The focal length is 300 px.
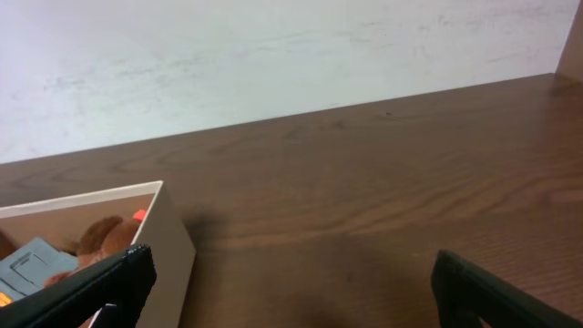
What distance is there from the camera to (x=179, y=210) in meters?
0.41

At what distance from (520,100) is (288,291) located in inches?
21.37

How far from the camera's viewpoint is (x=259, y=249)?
327mm

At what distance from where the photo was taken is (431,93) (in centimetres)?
61.3

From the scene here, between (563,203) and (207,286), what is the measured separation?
386 mm

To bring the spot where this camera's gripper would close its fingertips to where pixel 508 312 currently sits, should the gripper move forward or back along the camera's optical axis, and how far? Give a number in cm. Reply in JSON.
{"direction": "back", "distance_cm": 3.2}

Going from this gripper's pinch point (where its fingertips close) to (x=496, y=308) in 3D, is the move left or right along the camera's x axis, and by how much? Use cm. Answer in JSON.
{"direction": "right", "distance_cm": 4.8}

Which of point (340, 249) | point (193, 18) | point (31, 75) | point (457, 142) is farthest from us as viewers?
point (31, 75)

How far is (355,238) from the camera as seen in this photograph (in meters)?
0.32

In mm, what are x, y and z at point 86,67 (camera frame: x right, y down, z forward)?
(-372, -175, 539)

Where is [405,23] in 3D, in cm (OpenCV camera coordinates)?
(21.7, -25.8, 54.4)

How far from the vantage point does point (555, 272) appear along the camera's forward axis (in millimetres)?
253

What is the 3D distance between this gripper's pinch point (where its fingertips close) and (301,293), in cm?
19.9

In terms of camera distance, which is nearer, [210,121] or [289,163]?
[289,163]

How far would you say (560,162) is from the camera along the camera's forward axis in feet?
1.22

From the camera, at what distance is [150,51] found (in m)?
0.53

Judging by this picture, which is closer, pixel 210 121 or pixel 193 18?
pixel 193 18

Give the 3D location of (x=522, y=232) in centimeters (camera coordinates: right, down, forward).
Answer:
(23.4, 7.0, 29.3)

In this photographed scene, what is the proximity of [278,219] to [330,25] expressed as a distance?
37.2cm

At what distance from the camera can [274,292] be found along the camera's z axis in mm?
278

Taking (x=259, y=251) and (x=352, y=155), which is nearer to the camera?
(x=259, y=251)

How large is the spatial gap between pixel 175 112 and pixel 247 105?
146 mm

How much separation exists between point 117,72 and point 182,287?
1.462 ft

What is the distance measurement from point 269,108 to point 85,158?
0.39m

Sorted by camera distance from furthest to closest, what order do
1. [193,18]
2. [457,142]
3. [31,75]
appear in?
[31,75]
[193,18]
[457,142]

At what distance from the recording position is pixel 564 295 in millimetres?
236

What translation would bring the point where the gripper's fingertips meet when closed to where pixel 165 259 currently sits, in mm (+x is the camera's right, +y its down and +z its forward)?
(-106, 48, 159)
